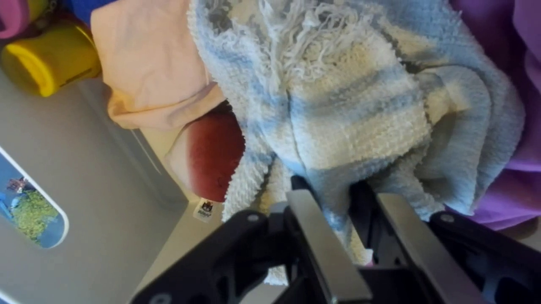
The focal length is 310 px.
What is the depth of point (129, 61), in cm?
21.0
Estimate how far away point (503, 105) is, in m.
0.130
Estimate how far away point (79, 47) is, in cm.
21.1
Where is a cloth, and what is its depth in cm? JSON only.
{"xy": [166, 92], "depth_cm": 21.4}
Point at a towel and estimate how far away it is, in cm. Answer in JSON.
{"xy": [372, 98], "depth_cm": 12.3}
